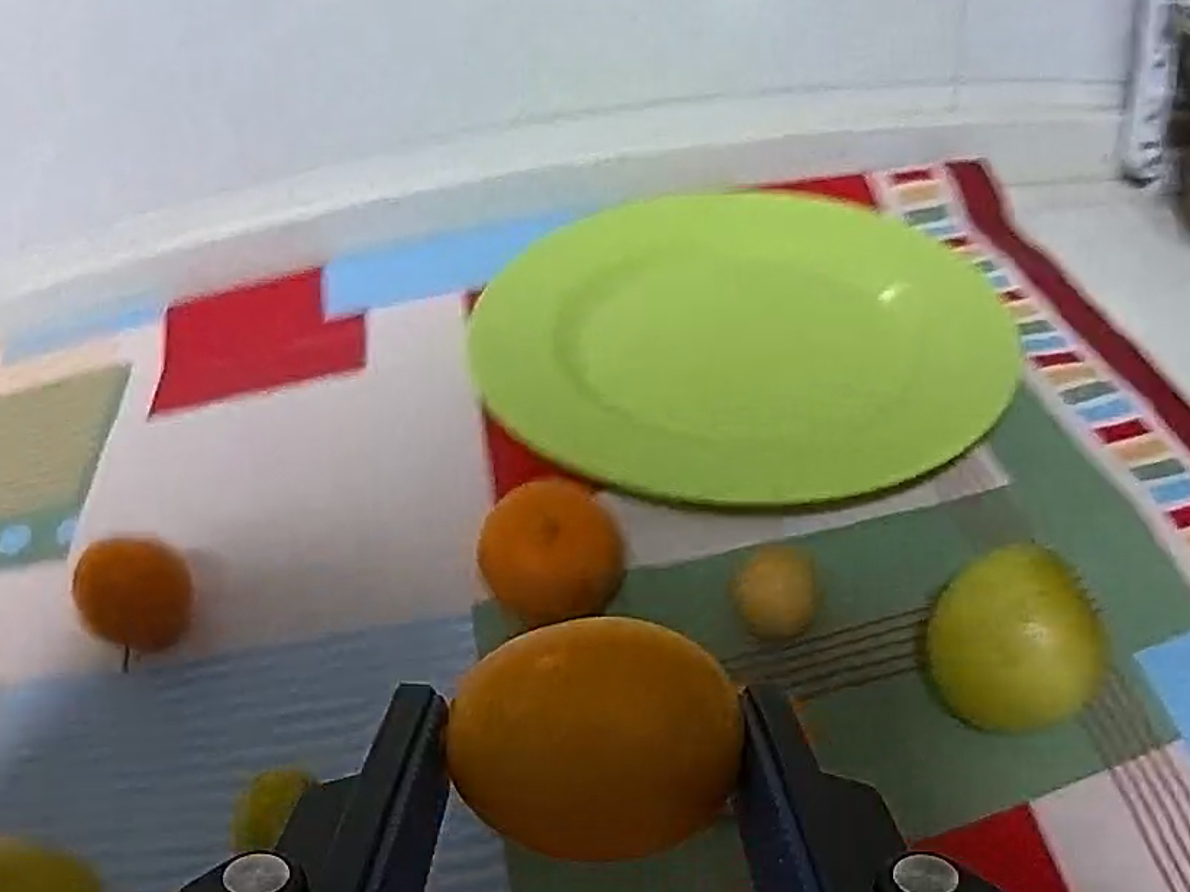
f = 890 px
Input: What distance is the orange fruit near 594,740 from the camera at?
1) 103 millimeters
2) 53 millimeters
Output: 1
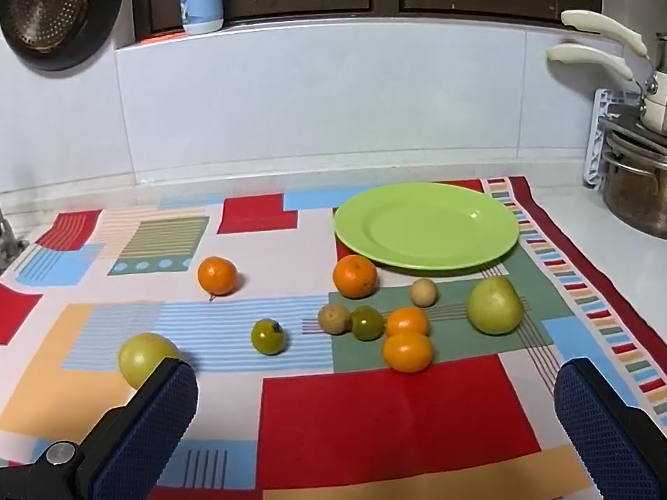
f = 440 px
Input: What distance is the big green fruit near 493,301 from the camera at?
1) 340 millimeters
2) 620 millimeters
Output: 1
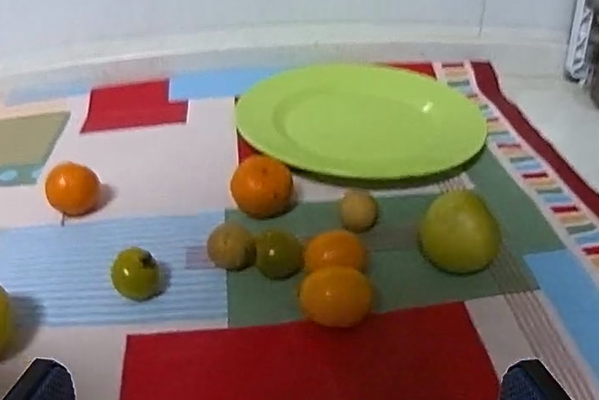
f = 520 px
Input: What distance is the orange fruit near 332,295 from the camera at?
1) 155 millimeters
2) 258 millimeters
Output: 2
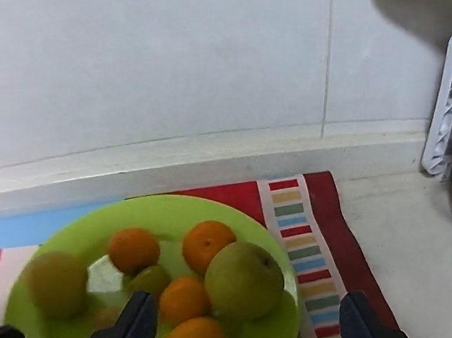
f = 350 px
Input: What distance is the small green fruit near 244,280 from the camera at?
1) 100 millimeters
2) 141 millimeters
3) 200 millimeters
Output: 3
